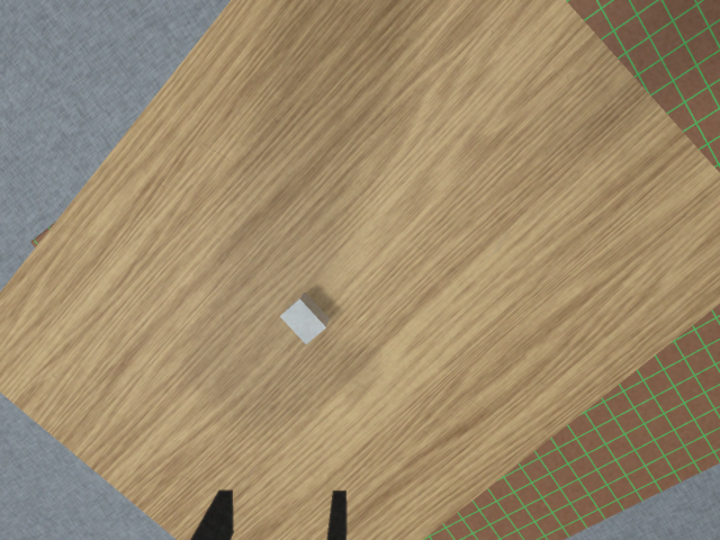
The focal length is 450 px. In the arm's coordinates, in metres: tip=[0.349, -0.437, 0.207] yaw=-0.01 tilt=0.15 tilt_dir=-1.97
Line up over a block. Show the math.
Block: at (305, 317)
Going straight down, the gripper lands at: (357, 276)
Offset right in the picture ≈ -0.042 m
Offset up in the picture ≈ -0.030 m
Picture right, in the arm's axes = (cos(yaw), sin(yaw)) = (cos(-0.01), sin(-0.01)) = (1.000, -0.010)
Picture up, in the arm's axes = (-sin(yaw), cos(yaw)) = (0.010, 1.000)
Move = offset right × picture right + offset up × picture up = -0.042 × (1.000, -0.010) + (-0.030) × (0.010, 1.000) = (-0.042, -0.030) m
Goal = tip + move = (0.349, -0.437) + (-0.042, -0.030) = (0.307, -0.467) m
Distance to move = √((-0.042)² + (-0.030)²) = 0.052 m
Lined up before moving (within 0.02 m)? 0.052 ≥ 0.02, so no
